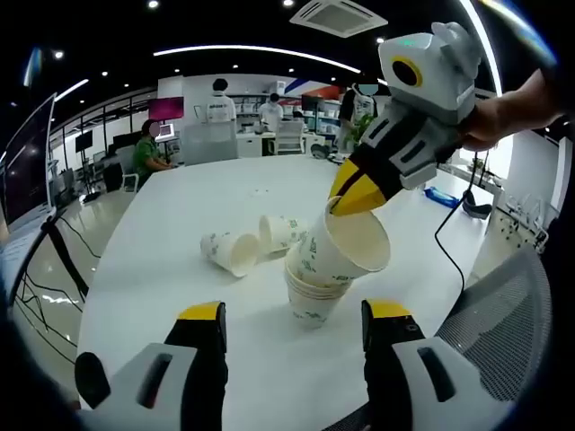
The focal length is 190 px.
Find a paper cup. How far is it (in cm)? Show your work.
Location: (234, 251)
Edge pixels: (228, 270), (230, 233)
Size in the image = √((230 - 228)² + (270 - 233)²) = 37 px
Actual size ≈ 5.8 cm
Depth = focal length × actual size / size in the image = 190 × 5.8 / 37 = 29.8 cm
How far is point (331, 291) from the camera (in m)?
0.164
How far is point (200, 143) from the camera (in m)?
1.415
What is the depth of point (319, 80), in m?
4.979
